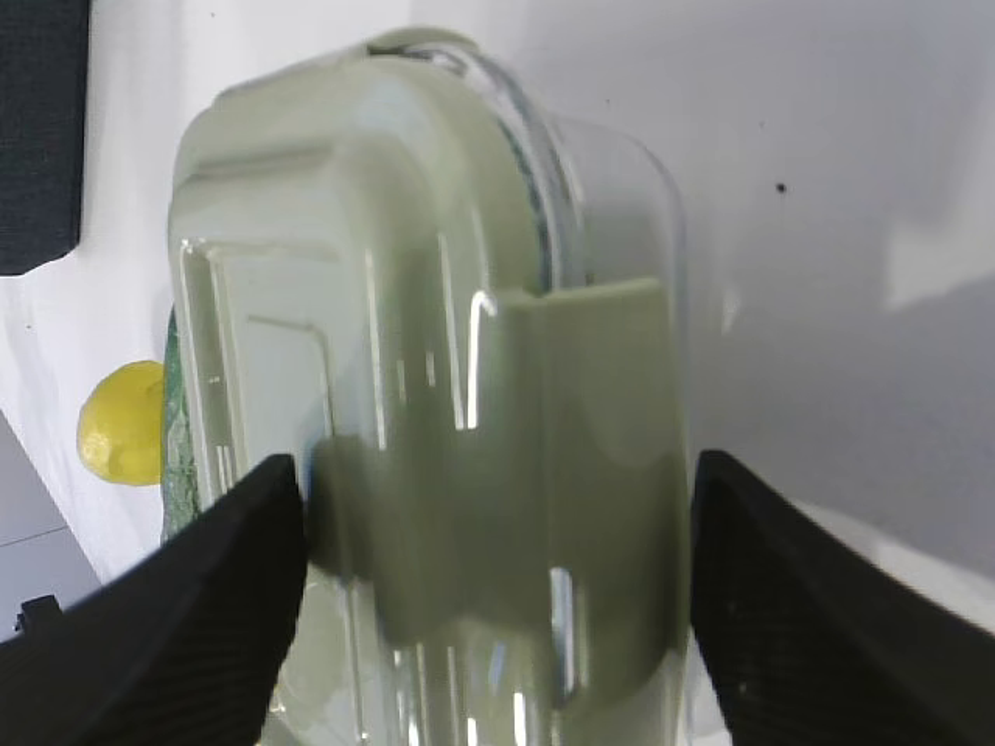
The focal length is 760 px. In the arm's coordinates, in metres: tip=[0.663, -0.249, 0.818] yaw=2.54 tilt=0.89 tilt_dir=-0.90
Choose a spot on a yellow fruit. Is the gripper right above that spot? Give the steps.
Yellow fruit: pixel (118, 435)
Where the gripper would land: (493, 504)
Gap right in the picture ≈ -0.254 m
Gap up in the picture ≈ -0.052 m (measured parallel to the ground, though from here the point appears above the landing spot)
Picture right, in the arm's axes = (cos(yaw), sin(yaw)) = (cos(2.54), sin(2.54)) = (-0.824, 0.566)
Picture up, in the arm's axes = (-sin(yaw), cos(yaw)) = (-0.566, -0.824)
Move = gap right · picture right + gap up · picture up = -0.254 · (-0.824, 0.566) + (-0.052) · (-0.566, -0.824) = (0.239, -0.101) m
Target = tip + move = (0.663, -0.249) + (0.239, -0.101) = (0.902, -0.350) m
Distance to move = √(0.239² + (-0.101)²) = 0.259 m
Lined up (within 0.02 m)? 0.259 ≥ 0.02, so no
